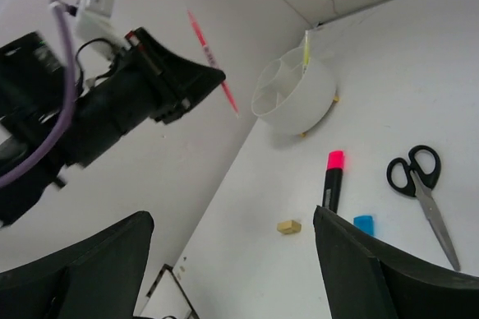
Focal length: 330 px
Whether the scissors is to the gripper's right. Yes
Distance from the jaw tips to the scissors along the approach axis? Round it. Answer in a sentence. That'd be 6 inches.
